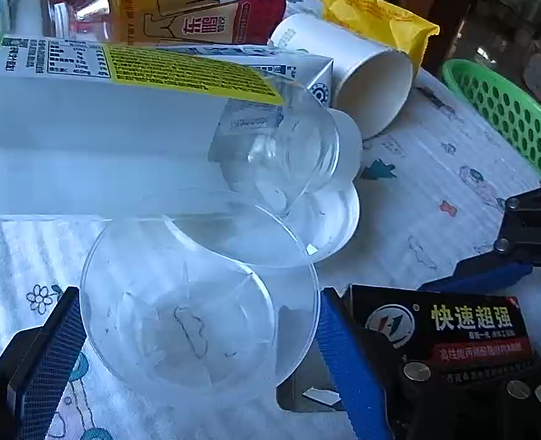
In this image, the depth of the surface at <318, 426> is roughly 5.1 inches.
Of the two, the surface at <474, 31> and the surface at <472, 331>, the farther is the surface at <474, 31>.
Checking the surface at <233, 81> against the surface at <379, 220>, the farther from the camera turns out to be the surface at <379, 220>.
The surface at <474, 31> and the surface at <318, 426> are 199.5 inches apart.
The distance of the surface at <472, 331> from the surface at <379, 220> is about 3.2 inches.
